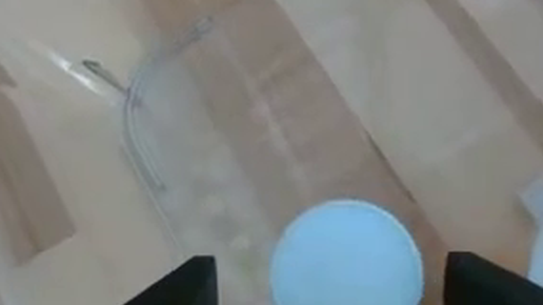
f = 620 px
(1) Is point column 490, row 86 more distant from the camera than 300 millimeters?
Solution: No
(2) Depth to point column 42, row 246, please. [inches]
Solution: 7.2
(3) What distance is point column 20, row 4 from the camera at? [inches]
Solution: 8.2
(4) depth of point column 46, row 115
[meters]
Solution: 0.194
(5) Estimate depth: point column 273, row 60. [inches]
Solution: 7.3
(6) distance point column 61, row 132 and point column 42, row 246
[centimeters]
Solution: 3.6
